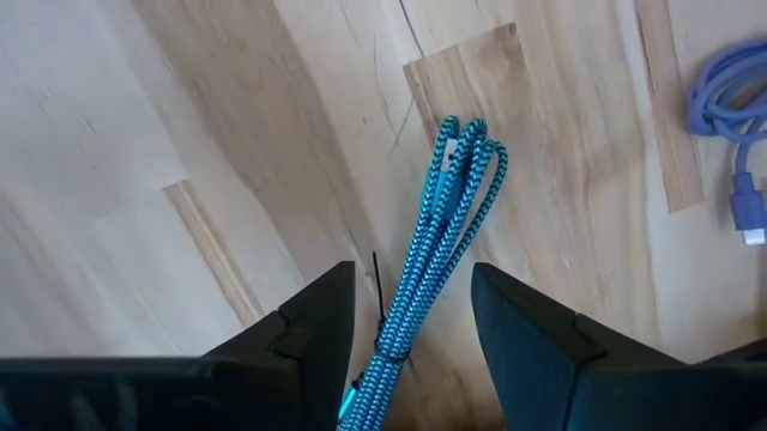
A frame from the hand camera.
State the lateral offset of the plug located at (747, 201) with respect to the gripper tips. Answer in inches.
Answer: It comes to 5.5 in right.
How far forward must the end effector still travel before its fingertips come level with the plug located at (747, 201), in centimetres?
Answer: 5.6 cm ahead.
